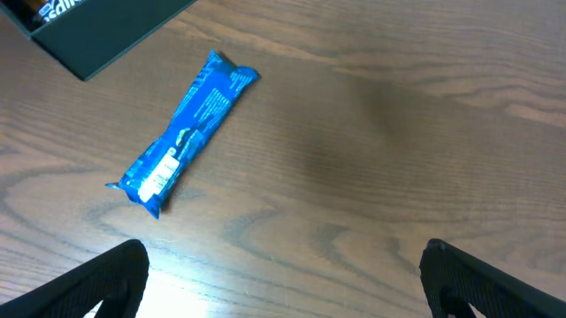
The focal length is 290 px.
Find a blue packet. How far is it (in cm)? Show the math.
Pixel: (146, 182)
Edge pixels: (131, 202), (231, 62)
Apparent span = √((231 − 131)² + (202 − 62)²) = 172 px
Actual span ≈ 16.9 cm
Distance from the camera = focal length × actual span / apparent span = 290 × 16.9 / 172 = 28.5 cm
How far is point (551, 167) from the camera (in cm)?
34.5
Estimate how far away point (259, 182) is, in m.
0.310
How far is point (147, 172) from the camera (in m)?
0.266
